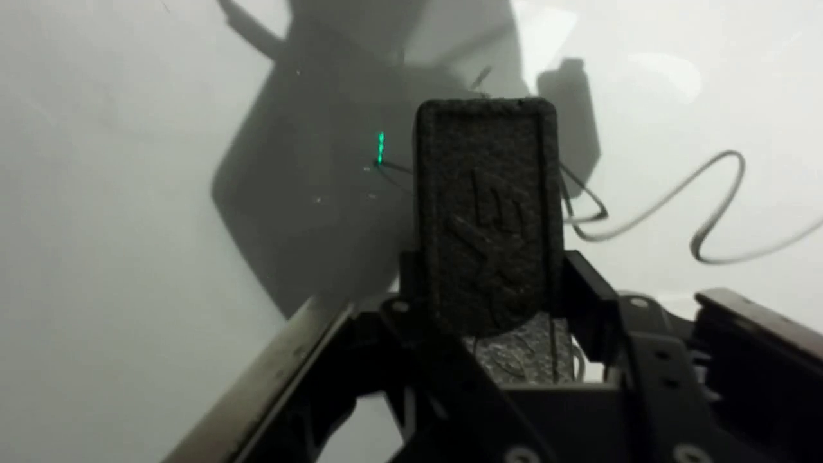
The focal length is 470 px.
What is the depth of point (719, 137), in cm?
23.0
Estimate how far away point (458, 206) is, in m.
0.158
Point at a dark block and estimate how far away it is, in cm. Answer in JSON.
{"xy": [489, 193], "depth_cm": 15.9}
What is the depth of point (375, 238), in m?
0.237
